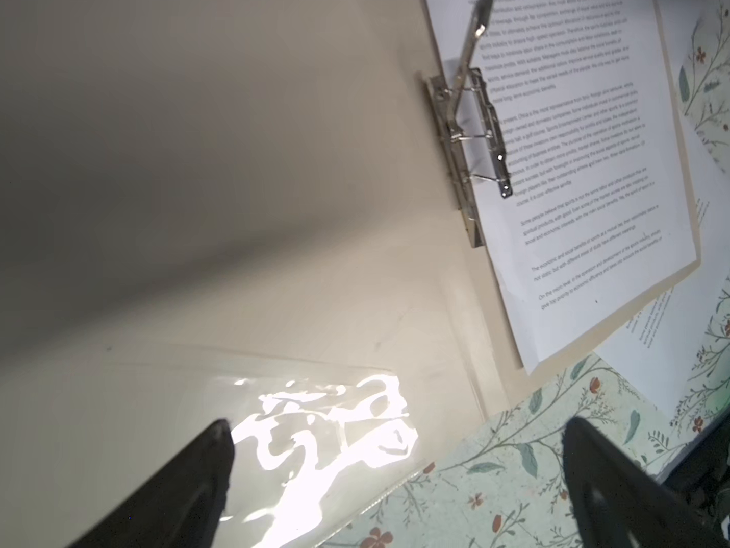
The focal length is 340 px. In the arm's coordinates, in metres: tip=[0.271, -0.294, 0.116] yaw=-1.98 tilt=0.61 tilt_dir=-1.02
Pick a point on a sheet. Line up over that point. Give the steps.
Sheet: at (588, 236)
Going straight down, the gripper lands at: (326, 346)
Error right in the picture ≈ 0.197 m
Error up in the picture ≈ 0.057 m
Picture right, in the arm's axes = (cos(yaw), sin(yaw)) = (cos(-1.98), sin(-1.98)) = (-0.398, -0.917)
Picture up, in the arm's axes = (-sin(yaw), cos(yaw)) = (0.917, -0.398)
Move = error right × picture right + error up × picture up = 0.197 × (-0.398, -0.917) + 0.057 × (0.917, -0.398) = (-0.026, -0.203) m
Target = tip + move = (0.271, -0.294) + (-0.026, -0.203) = (0.245, -0.497) m
Distance to move = √((-0.026)² + (-0.203)²) = 0.205 m
Already lined up (within 0.02 m)? 0.205 ≥ 0.02, so no
